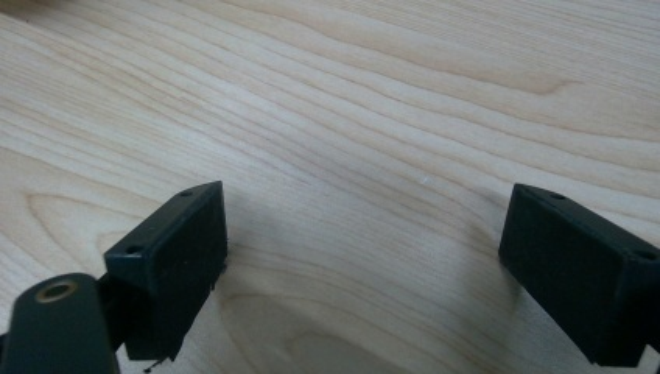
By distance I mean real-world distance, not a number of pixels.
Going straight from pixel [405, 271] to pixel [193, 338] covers 6.2 cm.
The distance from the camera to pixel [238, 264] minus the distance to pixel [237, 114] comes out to -2.6 cm.
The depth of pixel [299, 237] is 10.4 cm.
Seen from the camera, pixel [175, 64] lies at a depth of 13.8 cm.
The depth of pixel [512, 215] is 8.5 cm.
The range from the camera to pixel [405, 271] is 9.9 cm.
